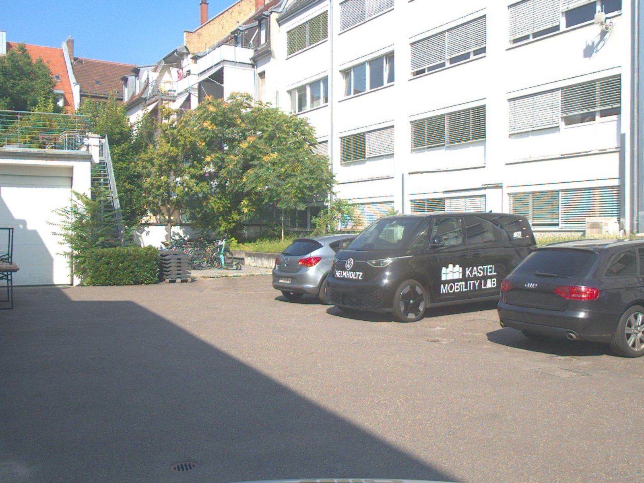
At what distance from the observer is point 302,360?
7920mm

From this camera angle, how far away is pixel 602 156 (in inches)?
762

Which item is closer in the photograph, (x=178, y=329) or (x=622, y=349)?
(x=622, y=349)

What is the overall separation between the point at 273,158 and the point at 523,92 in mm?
11147

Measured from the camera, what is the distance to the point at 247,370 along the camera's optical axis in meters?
7.44

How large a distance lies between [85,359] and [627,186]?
52.6 ft

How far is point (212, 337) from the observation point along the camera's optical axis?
9731 millimetres

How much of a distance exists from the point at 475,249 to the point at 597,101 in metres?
9.81

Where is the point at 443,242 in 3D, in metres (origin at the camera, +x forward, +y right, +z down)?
(11.81, 2.20, 0.01)

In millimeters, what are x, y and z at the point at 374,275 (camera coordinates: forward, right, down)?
(11580, 927, 582)

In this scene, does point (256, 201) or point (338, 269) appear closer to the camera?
point (338, 269)

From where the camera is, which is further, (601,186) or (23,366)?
(601,186)

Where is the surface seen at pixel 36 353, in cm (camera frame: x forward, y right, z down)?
(813, -358, 135)

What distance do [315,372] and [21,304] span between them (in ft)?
30.2

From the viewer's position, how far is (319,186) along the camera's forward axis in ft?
92.1

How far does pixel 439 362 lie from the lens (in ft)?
25.9

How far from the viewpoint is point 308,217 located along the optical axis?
34.1 m

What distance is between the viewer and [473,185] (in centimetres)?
2368

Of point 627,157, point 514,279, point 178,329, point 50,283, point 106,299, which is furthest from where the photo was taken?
point 50,283

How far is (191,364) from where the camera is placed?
25.6ft

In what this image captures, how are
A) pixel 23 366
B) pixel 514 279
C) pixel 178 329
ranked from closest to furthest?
pixel 23 366 → pixel 514 279 → pixel 178 329

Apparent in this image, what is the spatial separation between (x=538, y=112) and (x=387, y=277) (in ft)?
41.0

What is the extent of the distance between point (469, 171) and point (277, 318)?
14223 mm
